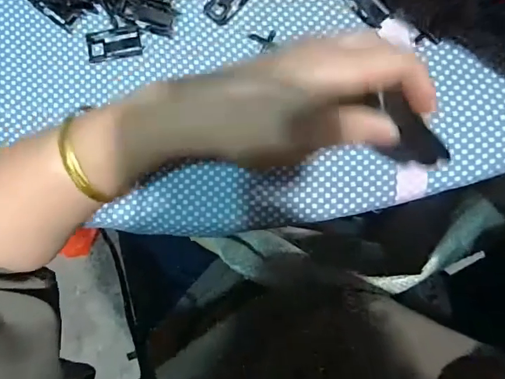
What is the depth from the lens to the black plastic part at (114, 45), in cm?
30.2
